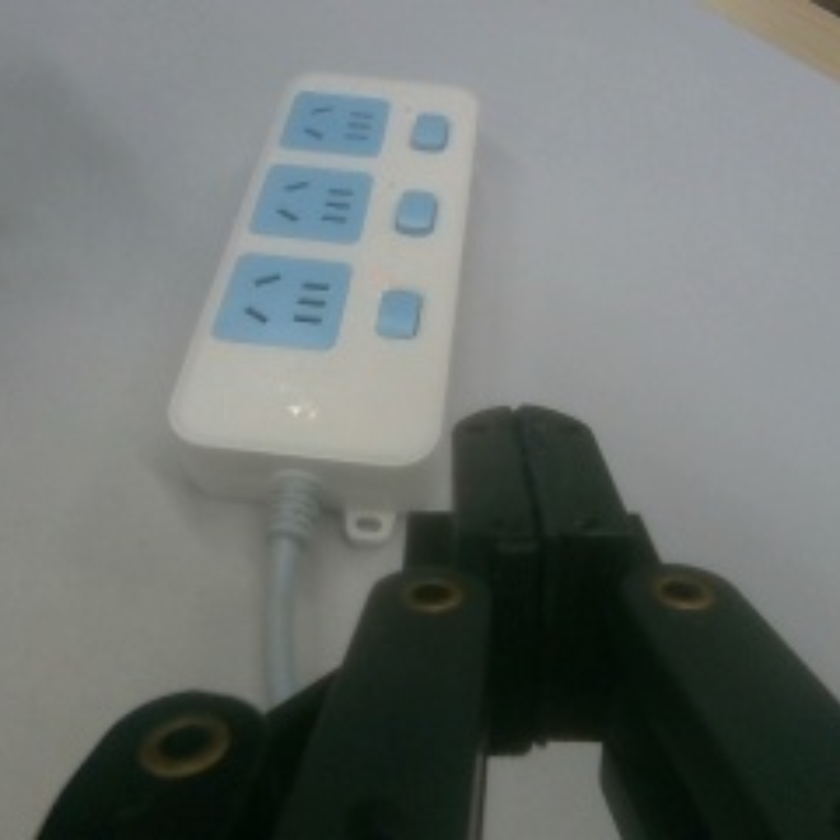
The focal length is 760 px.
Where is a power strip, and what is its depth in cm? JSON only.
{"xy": [309, 393], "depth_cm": 19.8}
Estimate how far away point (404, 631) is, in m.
0.069
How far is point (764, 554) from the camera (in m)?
0.213
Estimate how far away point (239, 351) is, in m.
0.204
